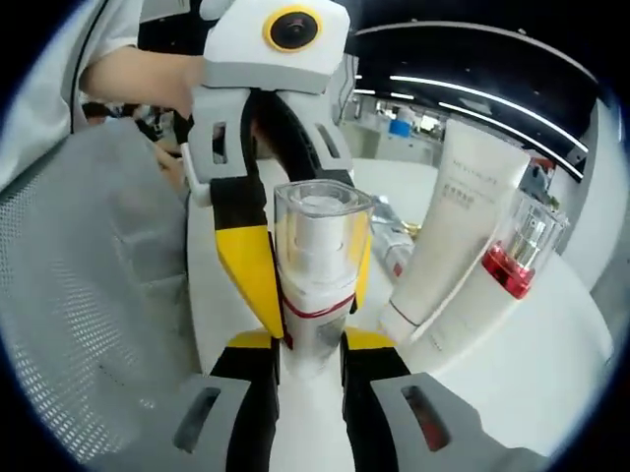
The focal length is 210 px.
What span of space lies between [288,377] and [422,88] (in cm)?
571.3

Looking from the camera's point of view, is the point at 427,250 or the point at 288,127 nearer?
the point at 288,127

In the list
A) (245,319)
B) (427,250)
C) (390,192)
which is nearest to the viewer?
(427,250)

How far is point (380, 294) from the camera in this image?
221 mm

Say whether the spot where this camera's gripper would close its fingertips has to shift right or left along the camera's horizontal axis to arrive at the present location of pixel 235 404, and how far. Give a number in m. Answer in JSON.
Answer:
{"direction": "left", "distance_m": 0.034}

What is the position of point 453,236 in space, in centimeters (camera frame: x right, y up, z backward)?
(9.3, 0.1, -11.4)

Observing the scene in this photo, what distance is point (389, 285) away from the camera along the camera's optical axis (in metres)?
0.23

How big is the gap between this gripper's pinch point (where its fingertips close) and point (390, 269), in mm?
153

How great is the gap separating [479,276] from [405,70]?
18.237 feet

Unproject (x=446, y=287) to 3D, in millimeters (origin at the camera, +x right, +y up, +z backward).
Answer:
(95, -36, -122)

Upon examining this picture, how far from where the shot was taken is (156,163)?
0.845 ft

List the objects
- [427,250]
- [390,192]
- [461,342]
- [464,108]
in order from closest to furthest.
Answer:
1. [461,342]
2. [427,250]
3. [390,192]
4. [464,108]

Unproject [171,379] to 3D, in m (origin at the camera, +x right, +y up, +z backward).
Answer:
(-0.116, -0.119, -0.114)

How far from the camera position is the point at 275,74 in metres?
0.09

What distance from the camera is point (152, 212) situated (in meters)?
0.25

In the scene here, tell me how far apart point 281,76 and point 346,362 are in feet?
0.47

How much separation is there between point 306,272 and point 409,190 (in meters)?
0.58

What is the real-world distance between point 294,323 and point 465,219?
0.12 metres

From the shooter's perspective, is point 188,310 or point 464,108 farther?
point 464,108

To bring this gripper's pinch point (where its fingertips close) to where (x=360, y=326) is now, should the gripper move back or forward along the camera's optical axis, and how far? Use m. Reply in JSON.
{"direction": "forward", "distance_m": 0.056}

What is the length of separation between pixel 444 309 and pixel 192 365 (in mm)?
203

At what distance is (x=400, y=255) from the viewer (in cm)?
24.2

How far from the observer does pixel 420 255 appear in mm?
140

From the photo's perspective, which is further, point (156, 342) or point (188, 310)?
point (188, 310)

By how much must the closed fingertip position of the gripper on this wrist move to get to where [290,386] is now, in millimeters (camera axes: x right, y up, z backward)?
(-27, -60, -3)

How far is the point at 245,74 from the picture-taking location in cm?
7.9

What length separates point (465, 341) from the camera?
9.3 cm
